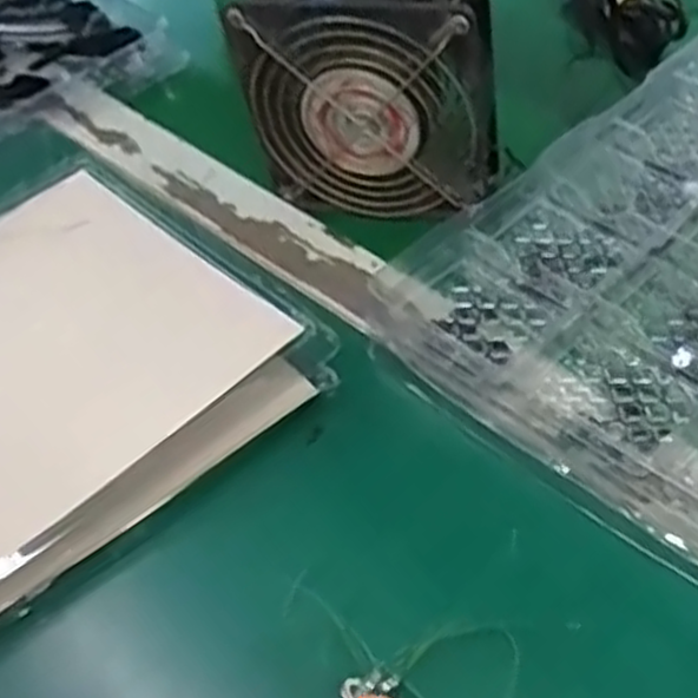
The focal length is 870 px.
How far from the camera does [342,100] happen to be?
443 mm

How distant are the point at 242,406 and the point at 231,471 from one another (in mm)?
29

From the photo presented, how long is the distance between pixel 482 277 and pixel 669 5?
28.6 centimetres

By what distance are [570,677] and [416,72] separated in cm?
27.9

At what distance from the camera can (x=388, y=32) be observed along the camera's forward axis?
0.418 metres

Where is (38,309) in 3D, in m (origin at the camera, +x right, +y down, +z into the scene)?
(-0.153, -0.018, 0.462)

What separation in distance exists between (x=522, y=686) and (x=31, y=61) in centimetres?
50.7

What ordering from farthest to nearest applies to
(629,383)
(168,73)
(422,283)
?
(168,73), (422,283), (629,383)

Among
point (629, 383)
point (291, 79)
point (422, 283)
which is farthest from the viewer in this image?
point (291, 79)

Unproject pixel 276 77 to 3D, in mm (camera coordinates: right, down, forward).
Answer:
(-34, -133, 450)

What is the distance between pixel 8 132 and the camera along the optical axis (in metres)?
0.571

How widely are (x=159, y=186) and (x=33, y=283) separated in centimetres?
10.5

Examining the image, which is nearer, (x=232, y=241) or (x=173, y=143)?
(x=232, y=241)

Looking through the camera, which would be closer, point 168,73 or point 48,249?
point 48,249

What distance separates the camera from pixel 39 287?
1.511 feet

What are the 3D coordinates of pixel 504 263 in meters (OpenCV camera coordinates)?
(0.073, -0.040, 0.410)

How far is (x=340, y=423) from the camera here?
1.272 ft

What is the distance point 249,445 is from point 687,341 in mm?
195

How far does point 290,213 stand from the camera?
1.600 ft

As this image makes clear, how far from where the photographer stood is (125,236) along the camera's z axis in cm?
47.5

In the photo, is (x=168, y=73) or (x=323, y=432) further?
(x=168, y=73)

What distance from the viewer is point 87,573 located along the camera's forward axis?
35.2 cm

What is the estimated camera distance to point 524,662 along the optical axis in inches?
11.62
